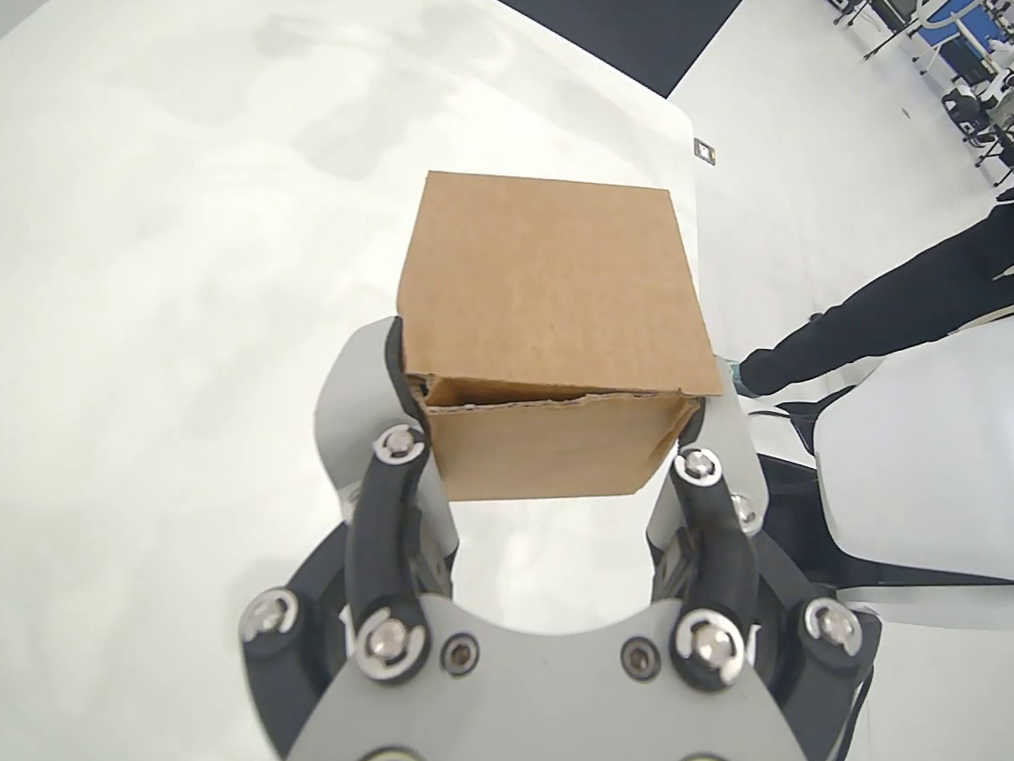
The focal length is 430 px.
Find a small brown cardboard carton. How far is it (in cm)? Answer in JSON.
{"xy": [560, 362], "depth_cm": 10.2}
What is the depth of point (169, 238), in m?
0.25
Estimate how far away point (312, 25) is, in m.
0.36
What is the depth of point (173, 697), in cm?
17.9
